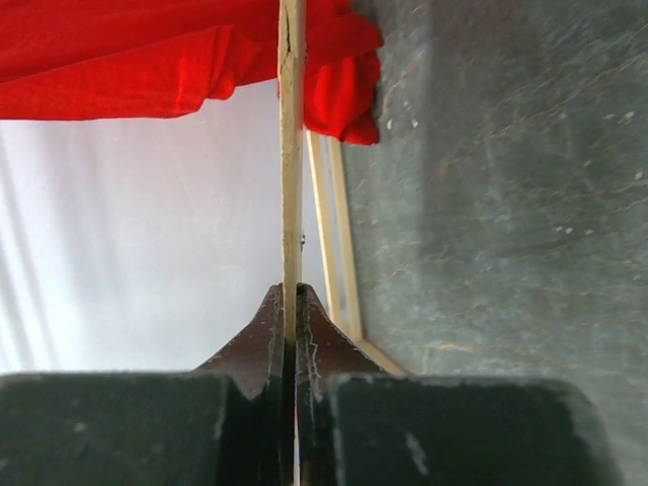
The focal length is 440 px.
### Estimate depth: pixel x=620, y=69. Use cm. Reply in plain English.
Close to 24.3 centimetres.

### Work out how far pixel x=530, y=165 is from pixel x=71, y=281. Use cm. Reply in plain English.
I get 58.2 centimetres.

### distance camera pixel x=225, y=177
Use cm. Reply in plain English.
It's 64.2 centimetres away.

